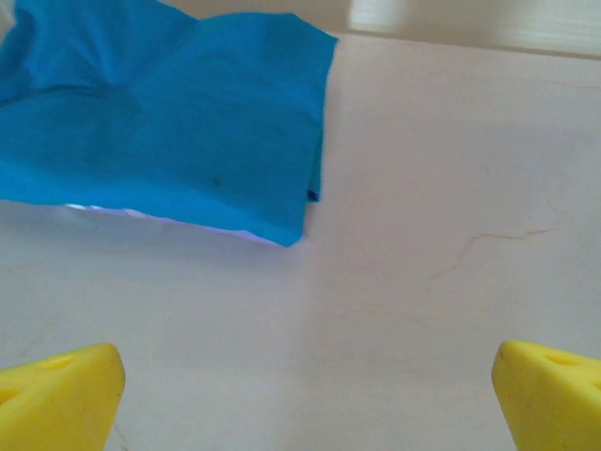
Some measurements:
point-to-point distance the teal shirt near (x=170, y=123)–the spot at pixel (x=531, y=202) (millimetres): 282
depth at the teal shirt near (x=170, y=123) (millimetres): 233
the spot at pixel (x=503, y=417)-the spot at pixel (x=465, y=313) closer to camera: spot at pixel (x=503, y=417)
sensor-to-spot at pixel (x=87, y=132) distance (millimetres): 222
